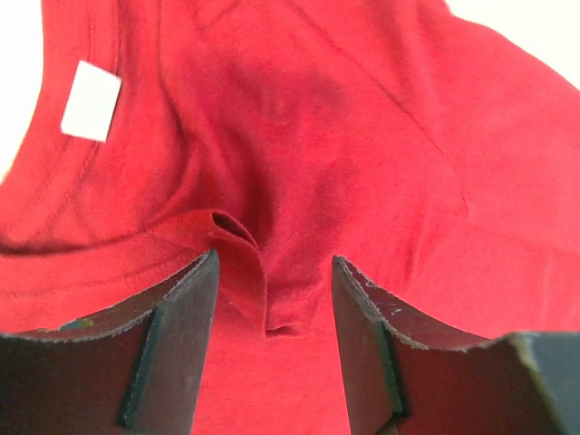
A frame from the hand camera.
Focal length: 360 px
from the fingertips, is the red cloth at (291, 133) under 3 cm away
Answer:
no
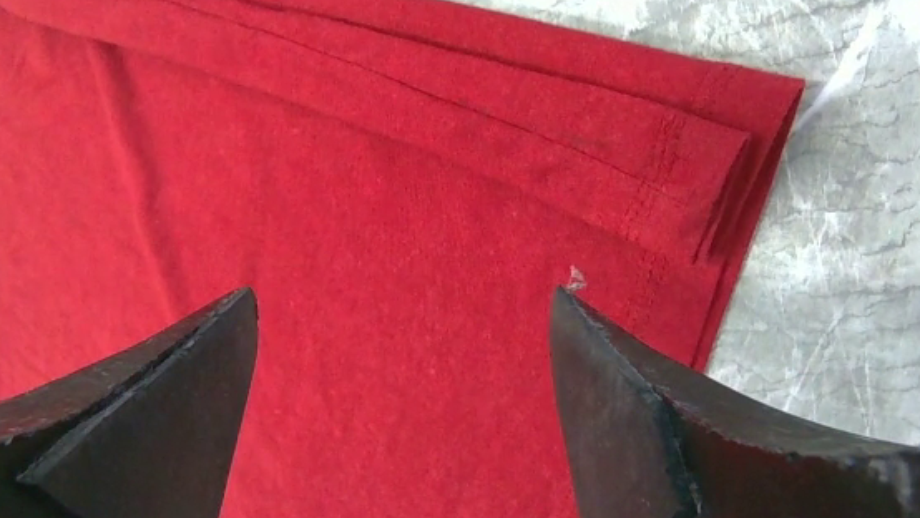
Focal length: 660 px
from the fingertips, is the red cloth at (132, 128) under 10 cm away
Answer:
no
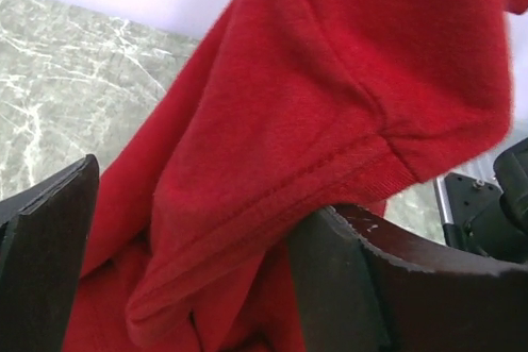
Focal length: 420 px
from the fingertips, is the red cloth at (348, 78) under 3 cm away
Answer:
no
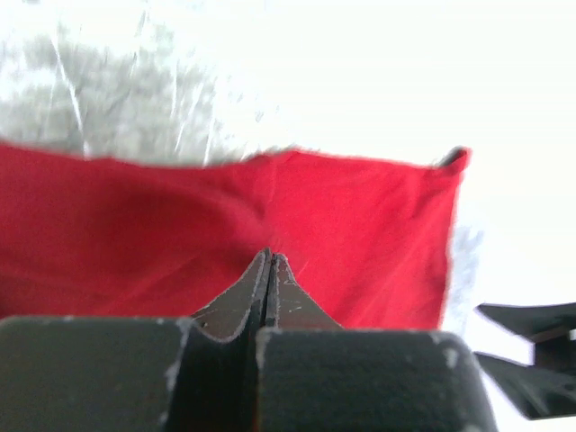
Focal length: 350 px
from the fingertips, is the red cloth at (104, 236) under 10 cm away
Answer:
yes
